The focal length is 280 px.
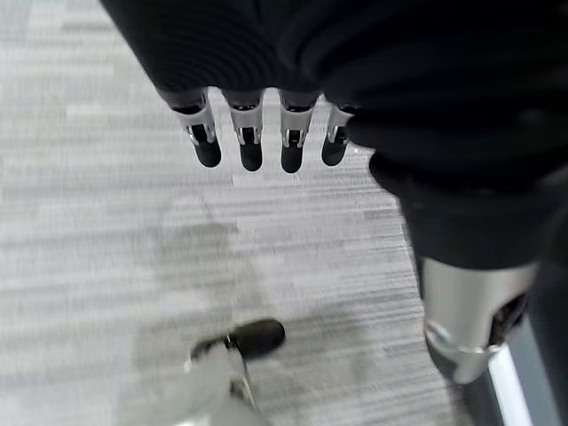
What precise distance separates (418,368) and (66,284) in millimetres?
746

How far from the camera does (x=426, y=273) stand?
7.2 centimetres

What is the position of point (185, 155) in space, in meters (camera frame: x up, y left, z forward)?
(0.175, 0.251, 0.664)

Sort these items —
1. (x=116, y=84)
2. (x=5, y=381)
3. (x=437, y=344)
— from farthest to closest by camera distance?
(x=116, y=84) → (x=5, y=381) → (x=437, y=344)

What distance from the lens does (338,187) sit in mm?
704

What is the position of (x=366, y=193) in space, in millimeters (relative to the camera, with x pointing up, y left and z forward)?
(92, -199, 713)

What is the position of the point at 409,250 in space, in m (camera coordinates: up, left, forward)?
(-0.054, -0.295, 0.684)

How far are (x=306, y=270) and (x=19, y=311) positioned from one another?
1.839 feet

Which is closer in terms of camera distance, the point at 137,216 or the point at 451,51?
the point at 451,51

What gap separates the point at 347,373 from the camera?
577 mm

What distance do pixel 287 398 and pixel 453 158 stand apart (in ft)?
1.997

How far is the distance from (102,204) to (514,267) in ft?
2.326

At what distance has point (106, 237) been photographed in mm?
581

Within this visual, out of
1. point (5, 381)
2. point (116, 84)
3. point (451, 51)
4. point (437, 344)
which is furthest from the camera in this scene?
point (116, 84)

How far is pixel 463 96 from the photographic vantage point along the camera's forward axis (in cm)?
4.2

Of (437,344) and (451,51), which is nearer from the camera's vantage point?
(451,51)

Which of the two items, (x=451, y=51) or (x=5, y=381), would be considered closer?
(x=451, y=51)

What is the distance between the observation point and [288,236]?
644 millimetres

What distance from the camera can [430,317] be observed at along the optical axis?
3.22 inches

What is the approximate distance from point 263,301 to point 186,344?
169mm

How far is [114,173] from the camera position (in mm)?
625

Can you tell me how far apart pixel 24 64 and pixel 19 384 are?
0.734 meters

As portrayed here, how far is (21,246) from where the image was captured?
55.0 cm
